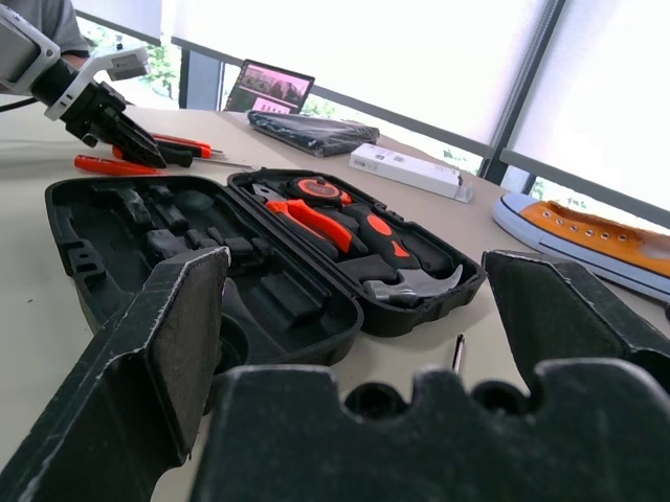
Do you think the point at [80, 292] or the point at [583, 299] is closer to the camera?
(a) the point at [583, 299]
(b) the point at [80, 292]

(a) the point at [583, 299]

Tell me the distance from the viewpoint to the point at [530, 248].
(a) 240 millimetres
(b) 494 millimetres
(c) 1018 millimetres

(b) 494 millimetres

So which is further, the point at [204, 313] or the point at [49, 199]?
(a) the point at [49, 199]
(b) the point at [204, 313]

(a) the point at [49, 199]

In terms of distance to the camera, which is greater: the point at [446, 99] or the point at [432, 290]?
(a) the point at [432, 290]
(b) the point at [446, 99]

(b) the point at [446, 99]

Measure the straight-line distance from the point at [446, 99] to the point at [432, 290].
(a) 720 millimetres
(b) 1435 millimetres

(a) 720 millimetres

